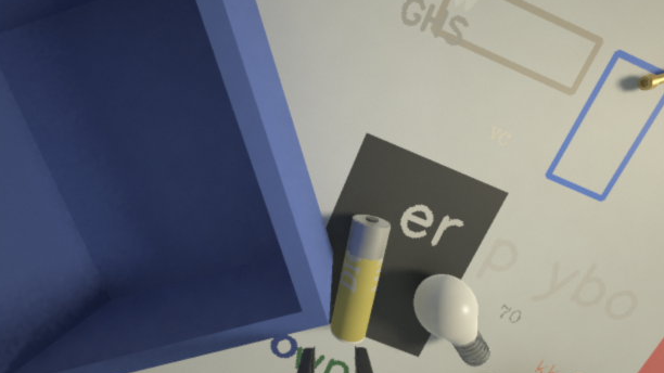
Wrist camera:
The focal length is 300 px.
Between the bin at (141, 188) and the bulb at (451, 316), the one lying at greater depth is the bin.
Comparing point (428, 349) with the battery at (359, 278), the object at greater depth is point (428, 349).
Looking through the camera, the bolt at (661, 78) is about 0.148 metres away.
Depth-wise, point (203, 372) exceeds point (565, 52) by 0.043 metres.
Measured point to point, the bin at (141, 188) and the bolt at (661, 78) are 0.279 metres apart.
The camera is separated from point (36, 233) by 0.154 metres.
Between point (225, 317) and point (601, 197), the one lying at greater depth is point (601, 197).
